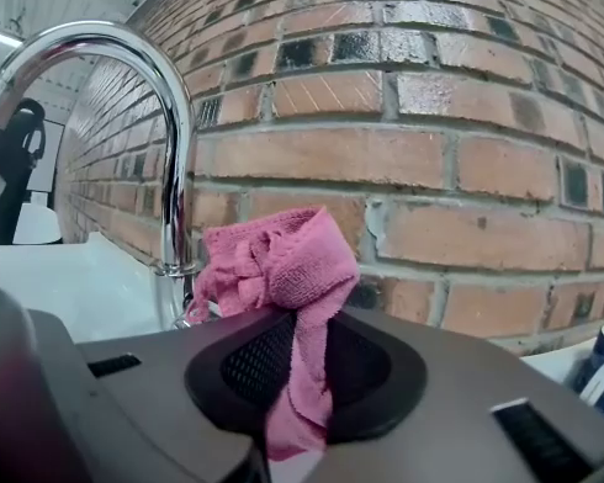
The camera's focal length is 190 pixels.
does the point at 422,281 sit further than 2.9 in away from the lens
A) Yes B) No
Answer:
A
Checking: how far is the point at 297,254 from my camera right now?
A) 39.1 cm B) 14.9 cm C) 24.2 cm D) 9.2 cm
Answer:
D
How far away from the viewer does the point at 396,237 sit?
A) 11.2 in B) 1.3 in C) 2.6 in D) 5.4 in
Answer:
D
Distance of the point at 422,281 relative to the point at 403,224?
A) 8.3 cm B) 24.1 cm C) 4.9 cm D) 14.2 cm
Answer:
C
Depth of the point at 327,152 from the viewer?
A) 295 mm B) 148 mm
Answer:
B
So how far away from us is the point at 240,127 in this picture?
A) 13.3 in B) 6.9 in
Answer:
B
